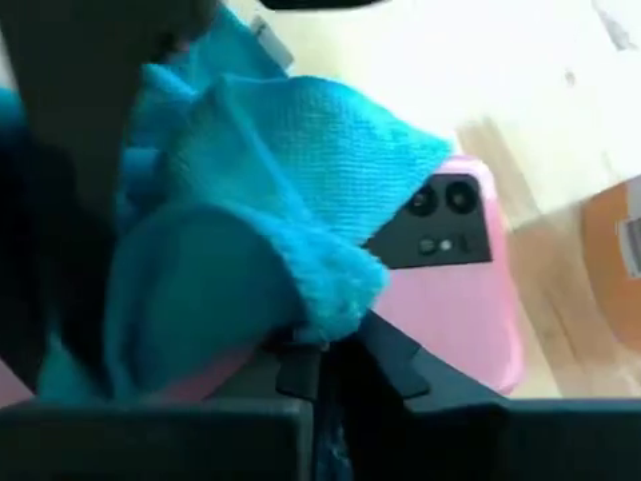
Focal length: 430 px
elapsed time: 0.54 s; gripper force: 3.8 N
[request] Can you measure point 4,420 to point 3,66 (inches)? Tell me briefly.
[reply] The 3D distance between point 4,420 and point 3,66 comes to 5 in.
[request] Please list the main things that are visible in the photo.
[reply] Blue cloth, pink phone, dark gripper, orange-brown object, pale surface.
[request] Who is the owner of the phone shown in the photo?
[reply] The owner of the phone cannot be determined from the photo.
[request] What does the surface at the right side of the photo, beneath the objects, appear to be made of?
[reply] The surface appears to be made of light-coloured wood or a wood-like material.
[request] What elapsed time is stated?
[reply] The stated elapsed time is 0.54 s.
